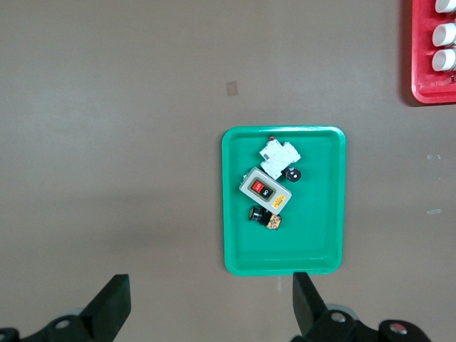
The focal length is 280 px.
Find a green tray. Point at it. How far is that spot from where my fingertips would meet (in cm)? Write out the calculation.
Where the fingertips would meet: at (212, 278), depth ~ 16.4 cm
Green tray: at (306, 244), depth ~ 63.6 cm
Ahead = object depth - fingertip depth = 63.6 - 16.4 = 47.2 cm
Right of the fingertips ~ 18.7 cm
Down from the fingertips ~ 9.9 cm
Straight-line distance = sqrt(ahead**2 + right**2 + down**2) = sqrt(47.2**2 + 18.7**2 + 9.9**2) = 51.7 cm
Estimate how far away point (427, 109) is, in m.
0.600
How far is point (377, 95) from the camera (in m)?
0.596
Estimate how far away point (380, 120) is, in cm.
60.3
